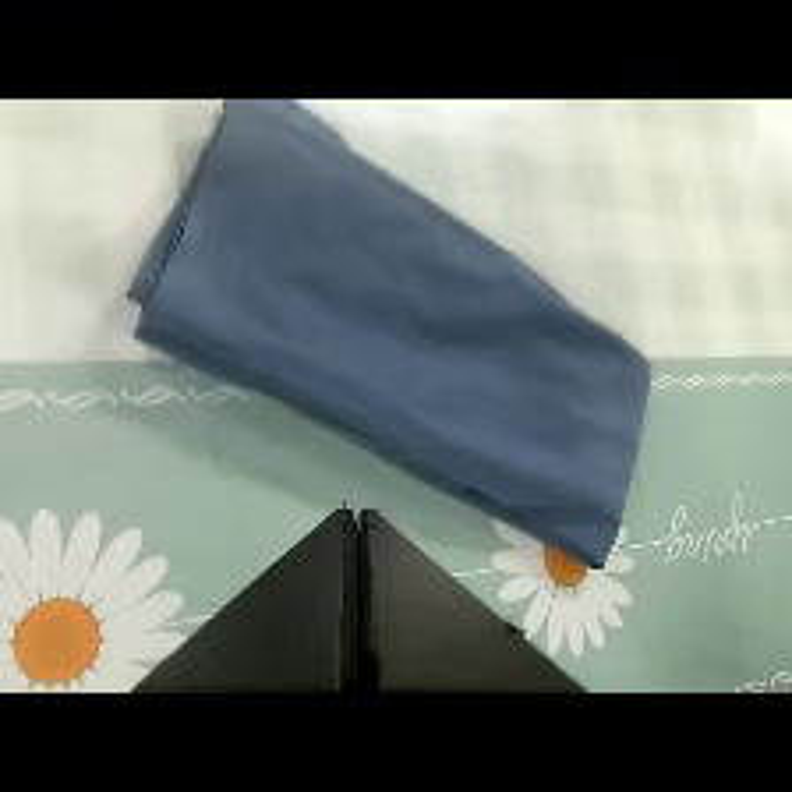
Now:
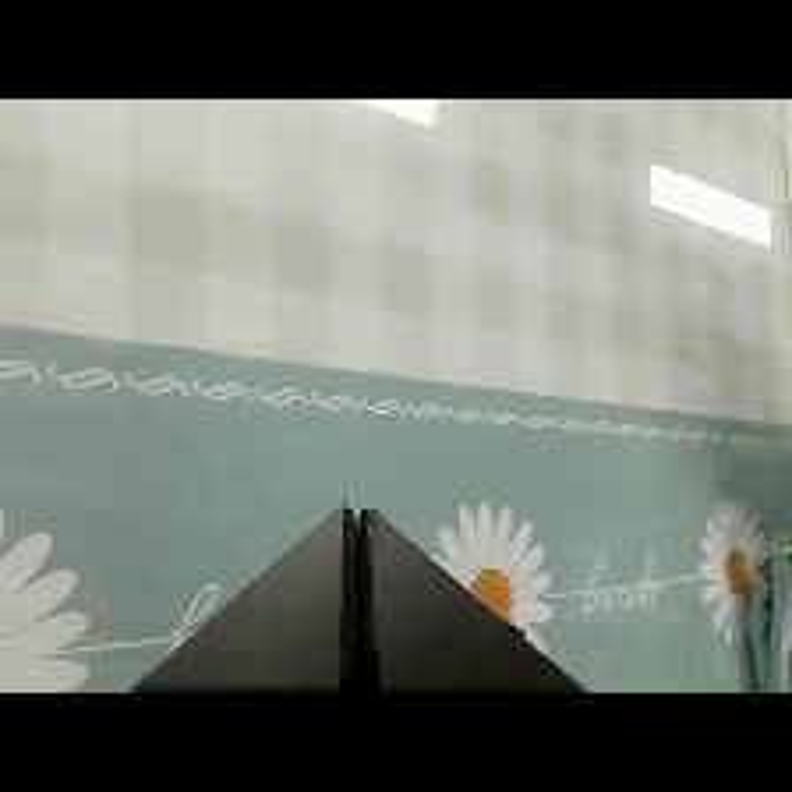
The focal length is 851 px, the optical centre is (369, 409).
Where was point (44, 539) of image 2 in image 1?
[135, 533]
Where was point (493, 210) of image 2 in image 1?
[531, 184]
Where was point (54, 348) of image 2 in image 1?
[129, 368]
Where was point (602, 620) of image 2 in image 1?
[689, 567]
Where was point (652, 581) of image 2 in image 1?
[743, 525]
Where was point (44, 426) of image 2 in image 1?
[127, 436]
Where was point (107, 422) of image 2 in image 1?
[181, 427]
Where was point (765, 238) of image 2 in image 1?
out of view
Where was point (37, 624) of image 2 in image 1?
[139, 603]
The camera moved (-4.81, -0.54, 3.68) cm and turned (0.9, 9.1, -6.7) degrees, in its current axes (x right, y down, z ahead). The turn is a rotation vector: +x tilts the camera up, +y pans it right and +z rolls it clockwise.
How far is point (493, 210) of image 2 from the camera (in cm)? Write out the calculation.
Same point in image 1: (531, 184)
Lens distortion: small
With the camera's turn undone = (531, 184) rotated by (-0.9, -9.1, 6.7) degrees = (418, 215)
Shift in x = 418 - 493 = -75 px
Pixels from centre = 418 - 369 = 49 px
Depth = (focal length · move right - pixels from centre · move ahead) / shift = (851 · (-4.81) - 49 · 3.68) / (-75) = (-4093.31 - 180.32) / (-75) = -4273.63 / (-75) = 57.0 cm
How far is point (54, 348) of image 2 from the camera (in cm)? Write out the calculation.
Same point in image 1: (129, 368)
Lens distortion: small
With the camera's turn undone = (129, 368) rotated by (-0.9, -9.1, 6.7) degrees = (-18, 342)
Shift in x = -18 - 54 = -72 px
Pixels from centre = -18 - 369 = -387 px
Depth = (focal length · move right - pixels from centre · move ahead) / shift = (851 · (-4.81) - (-387) · 3.68) / (-72) = (-4093.31 - (-1424.16)) / (-72) = -2669.15 / (-72) = 37.1 cm
